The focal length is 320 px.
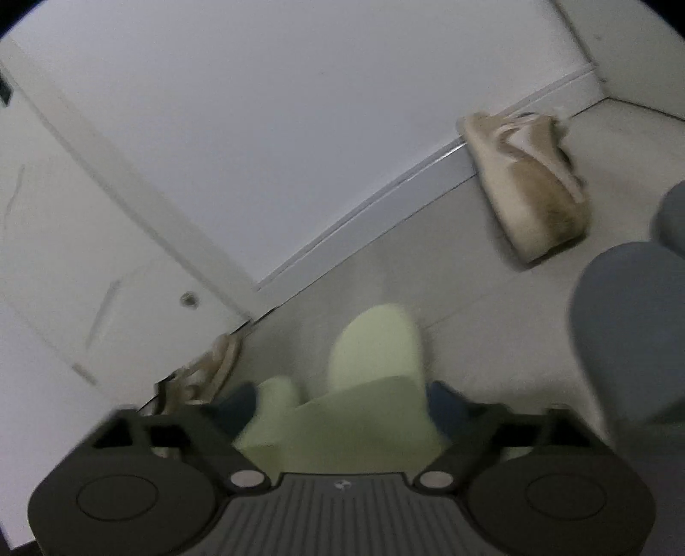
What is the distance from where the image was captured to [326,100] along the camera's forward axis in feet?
1.231

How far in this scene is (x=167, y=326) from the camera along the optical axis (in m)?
0.669

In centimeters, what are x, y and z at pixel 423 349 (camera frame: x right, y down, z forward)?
(7.3, 3.8, 26.8)

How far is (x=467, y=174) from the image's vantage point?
0.405 meters

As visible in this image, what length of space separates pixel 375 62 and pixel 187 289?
528 millimetres

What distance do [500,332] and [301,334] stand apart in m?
0.294

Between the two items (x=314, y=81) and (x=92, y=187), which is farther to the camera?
(x=92, y=187)

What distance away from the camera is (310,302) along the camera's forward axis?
51.2 cm

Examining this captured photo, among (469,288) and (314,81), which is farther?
(314,81)

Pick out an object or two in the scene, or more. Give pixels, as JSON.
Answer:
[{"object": "green slipper", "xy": [373, 342]}]

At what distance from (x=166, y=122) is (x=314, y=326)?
0.407 metres

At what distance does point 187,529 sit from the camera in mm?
37

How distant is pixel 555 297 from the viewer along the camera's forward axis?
0.653 ft

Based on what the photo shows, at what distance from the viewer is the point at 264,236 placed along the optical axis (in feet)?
1.702

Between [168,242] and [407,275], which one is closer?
[407,275]

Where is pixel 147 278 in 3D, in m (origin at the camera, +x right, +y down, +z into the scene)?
(-0.404, -0.057, 0.589)

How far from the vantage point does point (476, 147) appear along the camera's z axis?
0.268 meters

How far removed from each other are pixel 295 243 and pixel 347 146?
0.602 ft
